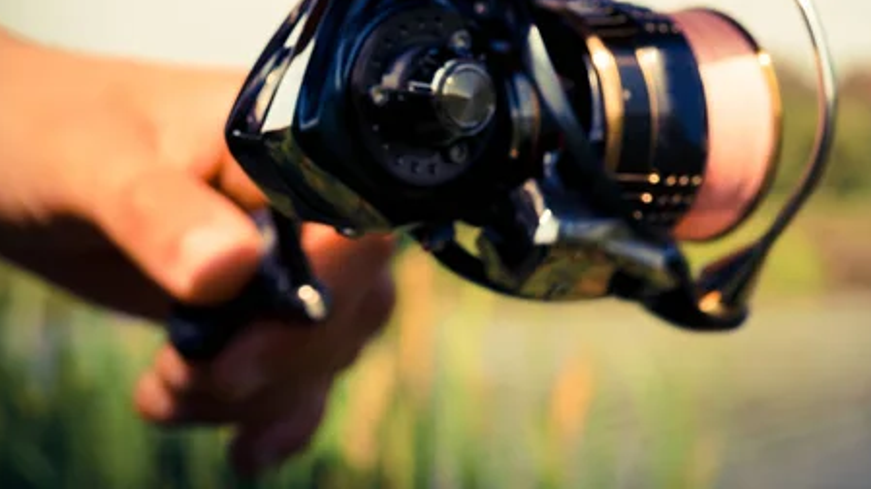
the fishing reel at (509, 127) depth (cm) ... 40.9
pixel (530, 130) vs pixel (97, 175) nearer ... pixel (530, 130)
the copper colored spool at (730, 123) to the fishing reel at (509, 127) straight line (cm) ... 5.6
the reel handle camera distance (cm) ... 48.0
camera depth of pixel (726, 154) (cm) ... 43.8
